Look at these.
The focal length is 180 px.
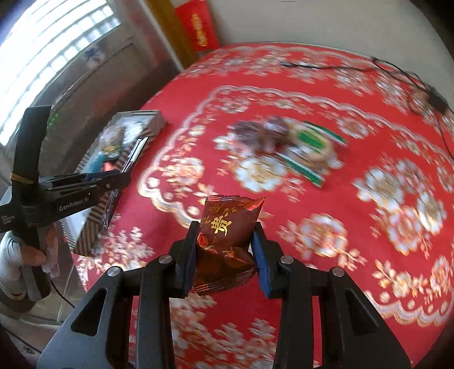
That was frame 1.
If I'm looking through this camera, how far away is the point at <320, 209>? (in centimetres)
16.4 centimeters
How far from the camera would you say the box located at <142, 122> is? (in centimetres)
33.4 centimeters
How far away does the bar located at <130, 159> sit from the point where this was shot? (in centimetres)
20.7 centimeters
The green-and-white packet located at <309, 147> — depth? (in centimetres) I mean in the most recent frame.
17.7 centimeters
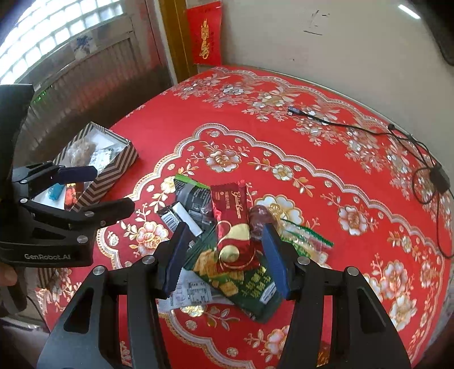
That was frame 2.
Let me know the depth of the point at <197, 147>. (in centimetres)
26.8 centimeters
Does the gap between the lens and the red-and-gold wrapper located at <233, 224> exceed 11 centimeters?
Yes
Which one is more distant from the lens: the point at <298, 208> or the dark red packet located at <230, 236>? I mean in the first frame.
The point at <298, 208>
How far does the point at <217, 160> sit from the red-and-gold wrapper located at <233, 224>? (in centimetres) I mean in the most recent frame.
12.9 centimeters
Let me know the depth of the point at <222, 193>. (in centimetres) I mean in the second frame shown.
16.3 centimeters
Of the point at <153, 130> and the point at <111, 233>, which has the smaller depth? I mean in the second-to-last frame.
The point at <111, 233>
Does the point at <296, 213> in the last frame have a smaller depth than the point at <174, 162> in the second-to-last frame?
Yes
